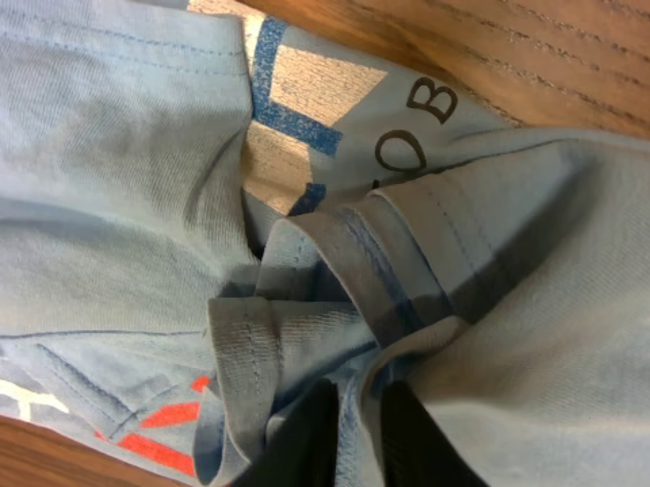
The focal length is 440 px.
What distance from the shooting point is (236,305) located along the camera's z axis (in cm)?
11.0

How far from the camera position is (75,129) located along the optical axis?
0.13m

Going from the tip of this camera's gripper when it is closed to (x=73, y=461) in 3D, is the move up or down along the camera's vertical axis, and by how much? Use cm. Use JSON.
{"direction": "down", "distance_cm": 5.9}

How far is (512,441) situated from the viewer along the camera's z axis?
11.7cm

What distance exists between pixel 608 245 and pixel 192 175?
102 millimetres

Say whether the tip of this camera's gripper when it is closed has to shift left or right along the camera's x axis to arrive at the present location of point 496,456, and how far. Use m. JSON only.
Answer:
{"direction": "right", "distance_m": 0.042}

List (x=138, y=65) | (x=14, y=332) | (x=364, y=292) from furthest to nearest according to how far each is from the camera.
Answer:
1. (x=14, y=332)
2. (x=138, y=65)
3. (x=364, y=292)

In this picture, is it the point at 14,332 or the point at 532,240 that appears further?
the point at 14,332

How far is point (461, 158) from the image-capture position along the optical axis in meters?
0.11

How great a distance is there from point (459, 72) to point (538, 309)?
66 millimetres

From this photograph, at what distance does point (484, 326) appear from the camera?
0.334 feet

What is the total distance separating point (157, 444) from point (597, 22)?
0.649 feet

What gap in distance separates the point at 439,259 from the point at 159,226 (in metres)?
0.08

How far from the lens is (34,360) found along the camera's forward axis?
6.61 inches

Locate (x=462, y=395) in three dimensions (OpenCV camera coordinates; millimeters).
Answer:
(34, 37, 105)

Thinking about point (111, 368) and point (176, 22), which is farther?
point (111, 368)

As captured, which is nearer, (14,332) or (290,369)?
(290,369)

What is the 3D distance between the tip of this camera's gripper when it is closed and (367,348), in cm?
2.2

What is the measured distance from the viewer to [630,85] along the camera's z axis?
109mm

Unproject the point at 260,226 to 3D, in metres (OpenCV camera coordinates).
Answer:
(-0.017, -0.005, 0.120)

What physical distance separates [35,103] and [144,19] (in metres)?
0.04

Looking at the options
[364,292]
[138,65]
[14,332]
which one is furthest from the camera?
[14,332]

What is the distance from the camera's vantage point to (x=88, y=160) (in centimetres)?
12.6

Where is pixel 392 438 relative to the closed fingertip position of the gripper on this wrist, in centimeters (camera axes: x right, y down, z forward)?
(0.4, -0.4, -2.6)

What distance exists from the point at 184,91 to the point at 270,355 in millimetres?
77

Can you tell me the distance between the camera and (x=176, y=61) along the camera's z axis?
12.4cm

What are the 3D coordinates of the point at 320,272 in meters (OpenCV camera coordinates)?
(-0.001, 0.008, 0.119)
